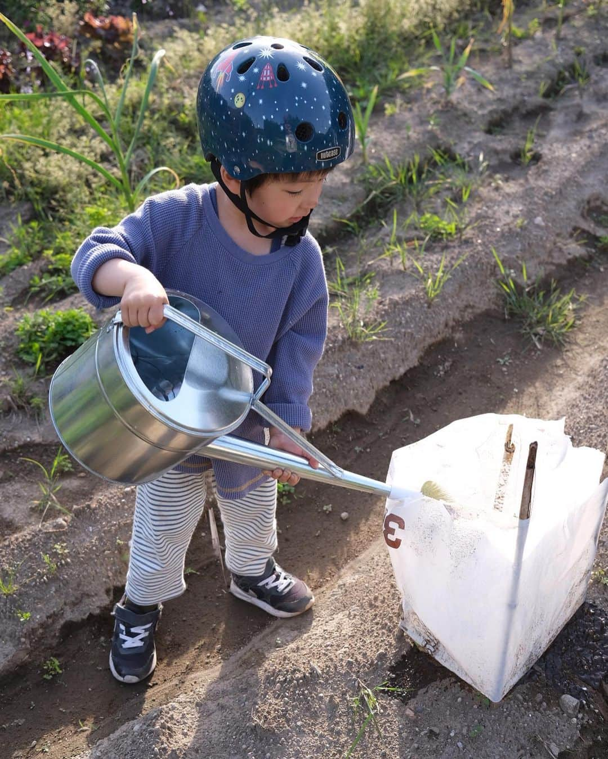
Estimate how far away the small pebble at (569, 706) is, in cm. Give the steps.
Edges: (559, 700), (579, 709)
Real size ≈ 5.5 cm
Size in pixels = sqrt((579 - 559)^2 + (709 - 700)^2) = 22 px
Focal length ≈ 760 px
Depth = focal length * real size / size in pixels = 760 * 5.5 / 22 = 190.0 cm
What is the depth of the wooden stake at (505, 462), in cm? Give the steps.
Edges: (513, 425), (498, 512)
Real size ≈ 20.9 cm
Size in pixels = sqrt((513 - 498)^2 + (512 - 425)^2) = 88 px
Depth = focal length * real size / size in pixels = 760 * 20.9 / 88 = 180.5 cm
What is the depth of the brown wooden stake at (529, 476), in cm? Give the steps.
Edges: (533, 442), (524, 520)
Real size ≈ 16.7 cm
Size in pixels = sqrt((533 - 524)^2 + (520 - 442)^2) = 79 px
Depth = focal length * real size / size in pixels = 760 * 16.7 / 79 = 160.7 cm
